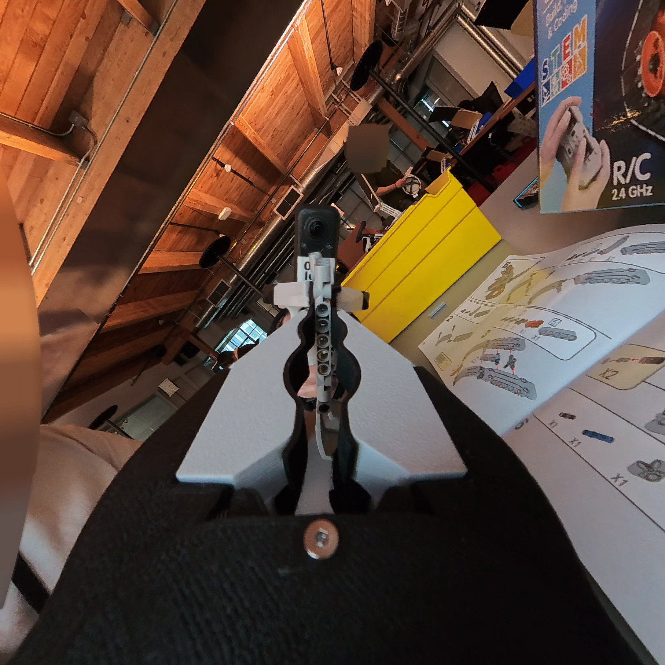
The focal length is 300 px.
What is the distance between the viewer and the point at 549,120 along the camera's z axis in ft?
0.615

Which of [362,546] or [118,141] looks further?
[118,141]

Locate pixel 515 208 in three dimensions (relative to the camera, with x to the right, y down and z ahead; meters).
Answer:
(0.239, -0.163, 0.393)

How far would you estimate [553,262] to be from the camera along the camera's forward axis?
8.14 inches

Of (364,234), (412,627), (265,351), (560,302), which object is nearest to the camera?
(412,627)

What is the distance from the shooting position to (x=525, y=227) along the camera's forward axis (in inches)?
12.56

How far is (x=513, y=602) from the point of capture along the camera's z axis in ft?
0.143

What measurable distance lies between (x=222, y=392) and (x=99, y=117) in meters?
3.683

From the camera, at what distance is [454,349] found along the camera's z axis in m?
0.236

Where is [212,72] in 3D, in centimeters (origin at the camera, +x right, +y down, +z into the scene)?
(-101.5, -218.1, 246.3)

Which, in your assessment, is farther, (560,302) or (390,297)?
(390,297)

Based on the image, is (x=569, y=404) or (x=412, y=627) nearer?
(x=412, y=627)

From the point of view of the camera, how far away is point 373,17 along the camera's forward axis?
4478 mm

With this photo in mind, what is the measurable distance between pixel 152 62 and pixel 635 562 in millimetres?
3570

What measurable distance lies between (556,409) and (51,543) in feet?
1.318

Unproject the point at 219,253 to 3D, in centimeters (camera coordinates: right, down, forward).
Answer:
(-114.9, -79.7, 295.2)

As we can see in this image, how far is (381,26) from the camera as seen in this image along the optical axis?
495.9 cm

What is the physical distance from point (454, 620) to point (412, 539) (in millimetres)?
11

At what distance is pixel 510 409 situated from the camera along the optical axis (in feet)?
0.477

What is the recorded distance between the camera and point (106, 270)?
3081 mm

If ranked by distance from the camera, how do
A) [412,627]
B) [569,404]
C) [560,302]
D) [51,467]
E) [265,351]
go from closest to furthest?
[412,627] < [265,351] < [569,404] < [560,302] < [51,467]

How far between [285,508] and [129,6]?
10.907ft

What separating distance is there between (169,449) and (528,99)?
2.996 metres
